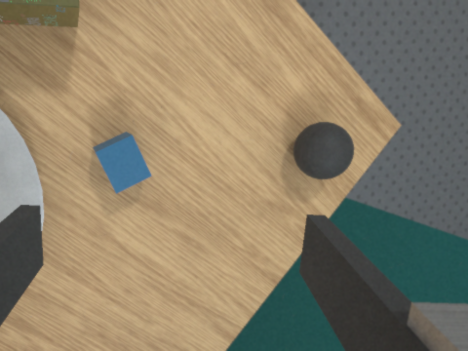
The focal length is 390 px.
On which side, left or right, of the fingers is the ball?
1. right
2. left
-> 1.
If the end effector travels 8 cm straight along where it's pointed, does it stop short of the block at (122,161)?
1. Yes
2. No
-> 1.
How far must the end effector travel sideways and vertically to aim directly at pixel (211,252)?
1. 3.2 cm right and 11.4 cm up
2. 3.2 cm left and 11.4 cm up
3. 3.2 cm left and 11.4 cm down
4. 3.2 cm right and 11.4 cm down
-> 4.
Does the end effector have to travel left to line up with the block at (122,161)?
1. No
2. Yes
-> 2.
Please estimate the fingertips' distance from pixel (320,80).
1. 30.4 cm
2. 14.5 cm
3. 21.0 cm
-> 1.
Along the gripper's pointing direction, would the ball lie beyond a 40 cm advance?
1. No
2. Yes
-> 1.
